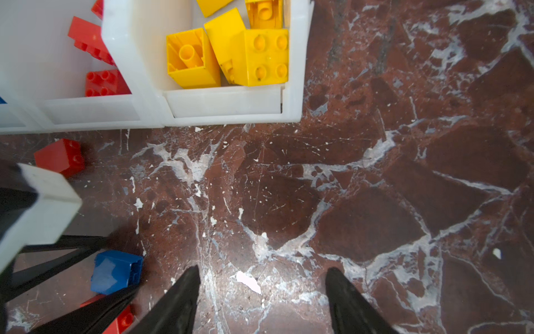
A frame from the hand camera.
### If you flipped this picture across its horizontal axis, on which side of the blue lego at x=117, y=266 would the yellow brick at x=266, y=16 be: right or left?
right

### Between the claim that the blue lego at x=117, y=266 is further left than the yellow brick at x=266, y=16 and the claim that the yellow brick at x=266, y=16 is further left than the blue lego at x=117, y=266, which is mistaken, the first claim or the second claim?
the second claim

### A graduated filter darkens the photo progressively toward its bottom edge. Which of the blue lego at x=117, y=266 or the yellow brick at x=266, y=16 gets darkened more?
the blue lego

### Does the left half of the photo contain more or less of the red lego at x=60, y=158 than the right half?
more

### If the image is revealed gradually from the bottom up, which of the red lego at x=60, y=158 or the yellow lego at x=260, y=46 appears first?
the red lego

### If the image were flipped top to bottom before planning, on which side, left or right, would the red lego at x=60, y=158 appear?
left

